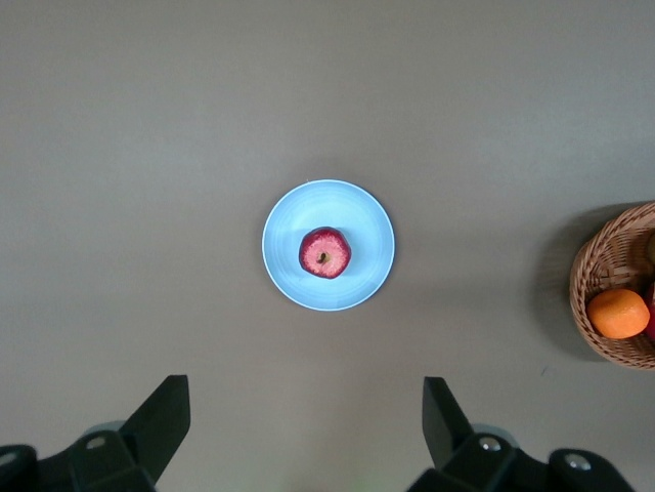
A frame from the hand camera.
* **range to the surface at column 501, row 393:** 65 centimeters.
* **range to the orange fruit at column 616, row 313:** 55 centimeters.
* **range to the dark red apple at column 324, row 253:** 54 centimeters.
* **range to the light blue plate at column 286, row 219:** 61 centimeters.
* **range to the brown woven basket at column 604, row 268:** 60 centimeters.
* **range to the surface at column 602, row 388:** 64 centimeters.
